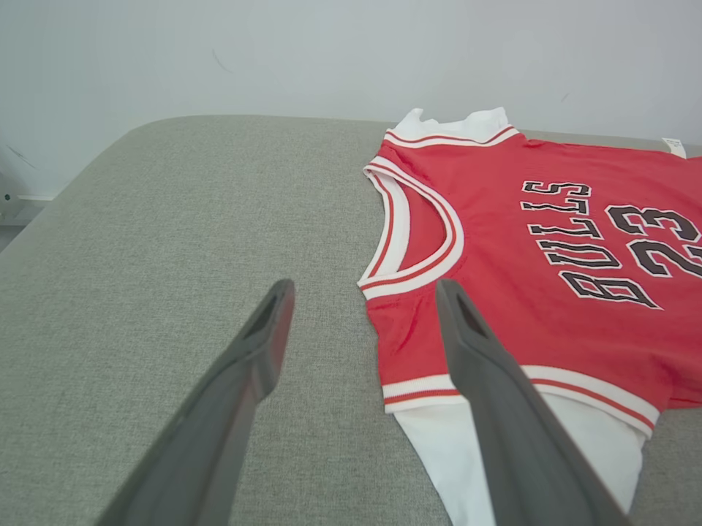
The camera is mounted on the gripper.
how far apart point (164,309) and point (499,115)
(in cm) -> 38.8
What's the z-distance of point (28,341) from the camera, in cm? -> 22.6
Find the depth of point (499,115). (in cm) -> 39.7
What is the depth value of point (651,219), in cm? -> 29.3
What's the distance between point (214,78) and point (60,235), in cm? -> 38.9
